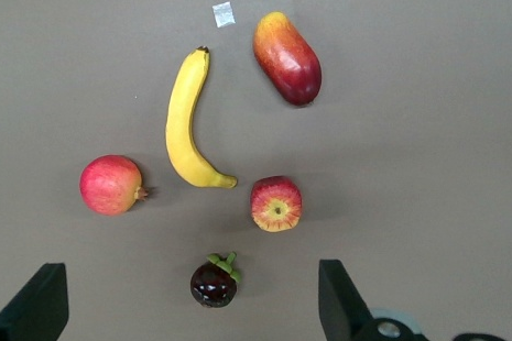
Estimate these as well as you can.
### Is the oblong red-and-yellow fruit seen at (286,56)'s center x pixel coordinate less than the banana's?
no

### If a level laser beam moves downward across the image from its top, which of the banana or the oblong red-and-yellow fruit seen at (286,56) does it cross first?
the oblong red-and-yellow fruit

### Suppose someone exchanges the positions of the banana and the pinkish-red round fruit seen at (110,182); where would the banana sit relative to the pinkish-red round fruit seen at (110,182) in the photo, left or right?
left

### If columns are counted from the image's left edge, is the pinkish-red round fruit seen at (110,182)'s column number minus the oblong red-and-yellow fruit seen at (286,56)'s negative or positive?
negative

